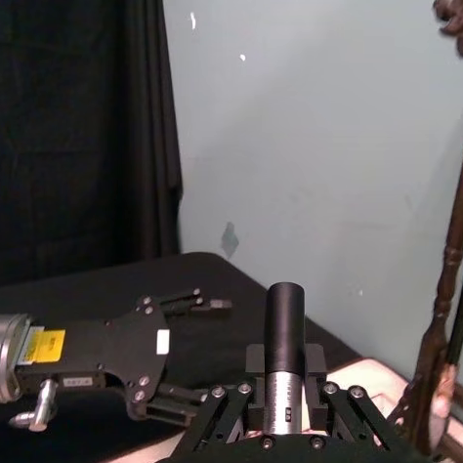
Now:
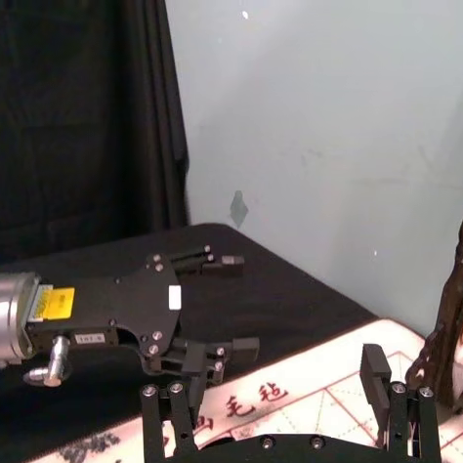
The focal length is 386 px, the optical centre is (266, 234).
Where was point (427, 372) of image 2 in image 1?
[406, 420]
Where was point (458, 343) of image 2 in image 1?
[434, 395]
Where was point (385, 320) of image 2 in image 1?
[368, 360]
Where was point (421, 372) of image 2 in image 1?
[400, 420]
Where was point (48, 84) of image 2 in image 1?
[48, 112]
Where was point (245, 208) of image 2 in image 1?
[236, 240]
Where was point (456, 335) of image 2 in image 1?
[433, 387]
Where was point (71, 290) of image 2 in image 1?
[62, 332]
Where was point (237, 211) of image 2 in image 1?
[228, 242]
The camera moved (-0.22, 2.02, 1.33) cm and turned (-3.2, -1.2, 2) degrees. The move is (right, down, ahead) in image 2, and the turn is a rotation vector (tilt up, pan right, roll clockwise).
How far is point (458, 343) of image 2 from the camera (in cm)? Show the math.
In image 1: (434, 395)
Lens distortion: small
With the camera's turn undone = (434, 395) rotated by (3.2, 1.2, -2) degrees = (445, 366)
Disparity in y = 366 − 343 = 23 px
Pixels from centre = 366 − 234 = 132 px
Depth = (focal length × move down − pixels from centre × move ahead) / disparity = (386 × 2.02 − 132 × 1.33) / 23 = (779.72 − 175.56) / 23 = 604.16 / 23 = 26.3 cm
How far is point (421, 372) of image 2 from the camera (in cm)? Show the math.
In image 1: (400, 420)
Lens distortion: small
With the camera's turn undone = (400, 420) rotated by (3.2, 1.2, -2) degrees = (412, 391)
Disparity in y = 391 − 372 = 19 px
Pixels from centre = 391 − 234 = 157 px
Depth = (focal length × move down − pixels from centre × move ahead) / disparity = (386 × 2.02 − 157 × 1.33) / 19 = (779.72 − 208.81) / 19 = 570.91 / 19 = 30.0 cm
